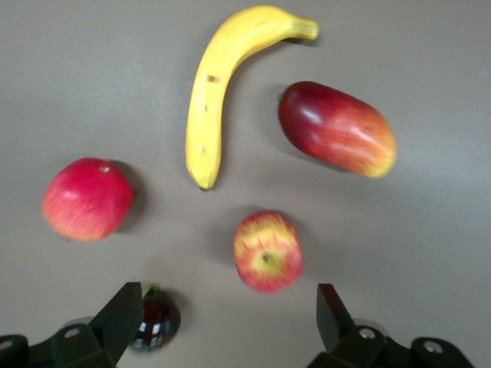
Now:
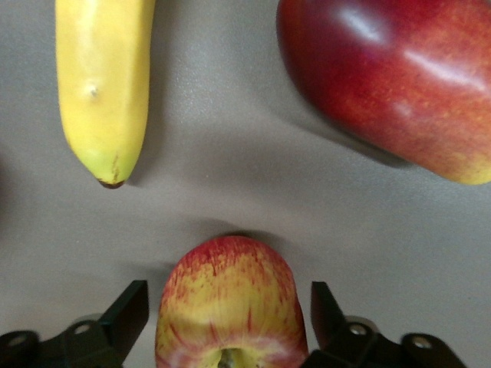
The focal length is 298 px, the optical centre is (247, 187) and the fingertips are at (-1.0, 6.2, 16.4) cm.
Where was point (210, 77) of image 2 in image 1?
[248, 135]
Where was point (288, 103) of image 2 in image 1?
[286, 144]
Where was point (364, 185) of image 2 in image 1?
[326, 181]
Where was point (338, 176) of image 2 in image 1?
[313, 178]
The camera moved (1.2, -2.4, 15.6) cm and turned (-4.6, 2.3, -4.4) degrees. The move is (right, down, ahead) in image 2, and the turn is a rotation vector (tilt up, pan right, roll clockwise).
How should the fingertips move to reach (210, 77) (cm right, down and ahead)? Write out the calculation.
In image 1: (248, 135)
Lens distortion: small
Corrected for the turn = (248, 135) rotated by (4.6, -2.3, 4.4) degrees = (241, 110)
Disparity in y = 110 - 77 = 33 px
Pixels from centre = 110 - 187 = -77 px
Depth = (focal length * move down - pixels from centre * move ahead) / disparity = (298 * (-2.4) - (-77) * 15.6) / 33 = (-715.2 - (-1201.2)) / 33 = 486 / 33 = 14.7 cm
Right of the camera = (x - centre x) * depth / focal length = (210 - 247) * 14.7 / 298 = -1.8 cm
Down from the camera = (y - centre y) * depth / focal length = (77 - 187) * 14.7 / 298 = -5.4 cm
From the fingertips = (right, down, depth) - fingertips = (-1.8, -5.4, 14.7) - (-1.0, 6.2, 16.4) = (-0.8, -11.6, -1.7) cm
Would the fingertips close on that exact spot? no
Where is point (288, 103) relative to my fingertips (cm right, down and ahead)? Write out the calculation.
In image 1: (286, 144)
Lens distortion: small
Corrected for the turn = (286, 144) rotated by (4.6, -2.3, 4.4) degrees = (279, 122)
Disparity in y = 122 - 103 = 19 px
Pixels from centre = 122 - 187 = -65 px
Depth = (focal length * move down - pixels from centre * move ahead) / disparity = (298 * (-2.4) - (-65) * 15.6) / 19 = (-715.2 - (-1014)) / 19 = 298.8 / 19 = 15.7 cm
Right of the camera = (x - centre x) * depth / focal length = (288 - 247) * 15.7 / 298 = 2.2 cm
Down from the camera = (y - centre y) * depth / focal length = (103 - 187) * 15.7 / 298 = -4.4 cm
From the fingertips = (right, down, depth) - fingertips = (2.2, -4.4, 15.7) - (-1.0, 6.2, 16.4) = (3.2, -10.6, -0.7) cm
Would the fingertips close on that exact spot? no
